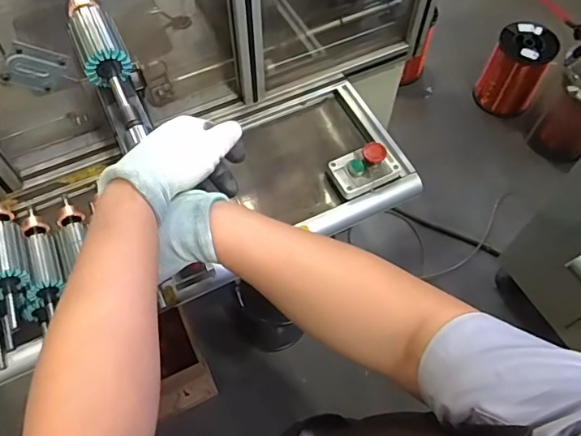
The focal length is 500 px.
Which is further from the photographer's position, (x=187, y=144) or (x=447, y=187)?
(x=447, y=187)

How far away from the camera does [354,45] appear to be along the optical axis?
96.8cm

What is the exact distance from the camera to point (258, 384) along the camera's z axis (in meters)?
1.517

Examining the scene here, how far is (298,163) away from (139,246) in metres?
0.557

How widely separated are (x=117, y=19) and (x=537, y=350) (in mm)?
1125

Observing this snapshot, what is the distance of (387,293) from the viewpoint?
0.404 metres

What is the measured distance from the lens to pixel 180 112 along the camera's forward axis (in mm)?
907

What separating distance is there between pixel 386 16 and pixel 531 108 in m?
1.293

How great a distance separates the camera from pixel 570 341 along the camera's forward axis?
150.7 centimetres

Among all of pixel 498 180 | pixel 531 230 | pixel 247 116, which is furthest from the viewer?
pixel 498 180

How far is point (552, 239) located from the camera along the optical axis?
136.5cm

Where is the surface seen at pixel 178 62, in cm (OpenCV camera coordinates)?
(-22.1, -30.7, 96.0)

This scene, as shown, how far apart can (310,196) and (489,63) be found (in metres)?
1.597

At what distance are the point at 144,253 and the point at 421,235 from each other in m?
1.573

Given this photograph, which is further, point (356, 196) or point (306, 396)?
point (306, 396)

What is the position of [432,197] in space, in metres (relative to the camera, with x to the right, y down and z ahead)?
(0.535, -0.081, 1.897)

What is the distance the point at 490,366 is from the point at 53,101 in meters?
0.836

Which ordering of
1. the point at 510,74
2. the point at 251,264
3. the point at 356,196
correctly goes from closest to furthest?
the point at 251,264, the point at 356,196, the point at 510,74

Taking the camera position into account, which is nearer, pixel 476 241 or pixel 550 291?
pixel 550 291

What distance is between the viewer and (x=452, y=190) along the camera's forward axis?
1874 mm

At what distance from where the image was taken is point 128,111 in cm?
52.0

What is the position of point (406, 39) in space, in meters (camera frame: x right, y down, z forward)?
(0.234, -0.363, 1.002)

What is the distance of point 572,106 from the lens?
1893 millimetres
